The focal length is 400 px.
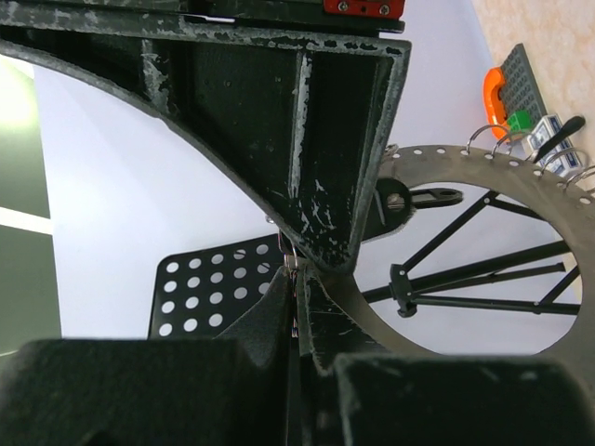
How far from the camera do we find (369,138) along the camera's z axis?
4.35 inches

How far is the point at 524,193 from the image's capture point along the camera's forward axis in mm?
197

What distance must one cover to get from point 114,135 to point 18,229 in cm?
147.4

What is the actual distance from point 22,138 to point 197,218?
1.866 meters

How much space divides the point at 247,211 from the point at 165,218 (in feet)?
0.551

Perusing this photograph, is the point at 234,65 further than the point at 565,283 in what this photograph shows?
No

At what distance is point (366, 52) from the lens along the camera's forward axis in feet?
0.313

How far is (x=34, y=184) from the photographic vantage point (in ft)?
6.882

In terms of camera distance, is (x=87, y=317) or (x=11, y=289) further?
(x=11, y=289)

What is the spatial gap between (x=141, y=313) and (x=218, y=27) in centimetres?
75.7

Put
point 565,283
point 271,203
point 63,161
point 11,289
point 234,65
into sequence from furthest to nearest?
point 11,289 > point 63,161 > point 565,283 > point 271,203 > point 234,65

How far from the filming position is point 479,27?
77.3cm

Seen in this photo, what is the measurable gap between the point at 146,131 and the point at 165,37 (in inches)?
31.42

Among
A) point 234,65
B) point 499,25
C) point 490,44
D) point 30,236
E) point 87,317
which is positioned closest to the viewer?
point 234,65

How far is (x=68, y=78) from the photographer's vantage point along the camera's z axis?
0.875 metres

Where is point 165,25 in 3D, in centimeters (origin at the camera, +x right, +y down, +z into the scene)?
(-3.0, -4.5, 9.0)

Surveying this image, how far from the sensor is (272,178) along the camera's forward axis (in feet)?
0.400

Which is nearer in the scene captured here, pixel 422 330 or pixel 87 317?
pixel 422 330

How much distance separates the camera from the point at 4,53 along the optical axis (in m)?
0.095

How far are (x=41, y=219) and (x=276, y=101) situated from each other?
2.361m

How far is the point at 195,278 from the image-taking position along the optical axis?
2.353 ft

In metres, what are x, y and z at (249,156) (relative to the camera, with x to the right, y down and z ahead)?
(-0.014, -0.020, 0.119)

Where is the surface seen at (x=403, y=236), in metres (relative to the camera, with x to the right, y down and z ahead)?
(0.195, 0.025, 0.735)
